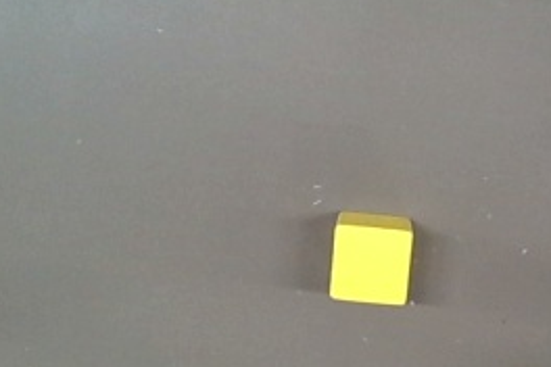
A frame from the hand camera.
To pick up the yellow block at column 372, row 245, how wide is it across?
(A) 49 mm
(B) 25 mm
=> A
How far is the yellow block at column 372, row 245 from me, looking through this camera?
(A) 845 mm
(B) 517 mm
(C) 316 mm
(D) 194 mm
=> B
